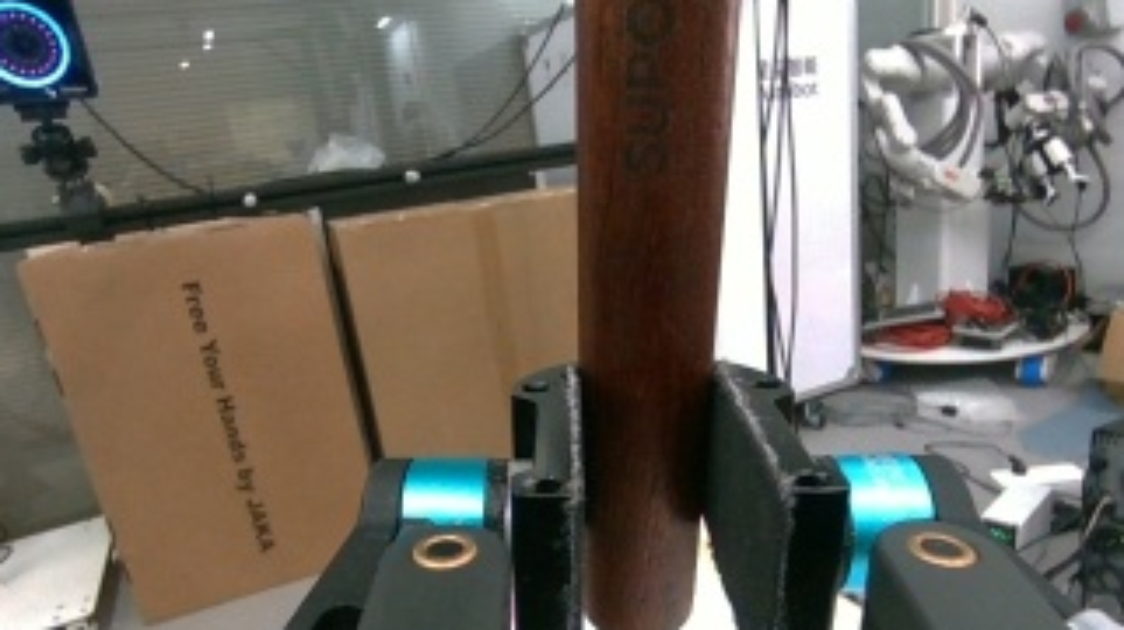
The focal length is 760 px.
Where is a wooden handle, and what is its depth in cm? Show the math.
Location: (649, 313)
Endpoints: (577, 305), (717, 315)
Size in the image = √((717 − 577)² + (315 − 305)²) = 140 px
Physical size ≈ 1.9 cm
Distance = focal length × physical size ÷ size in the image = 760 × 1.9 ÷ 140 = 10.3 cm
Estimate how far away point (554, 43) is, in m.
2.579
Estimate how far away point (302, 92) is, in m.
2.388
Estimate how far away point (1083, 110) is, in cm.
278.3
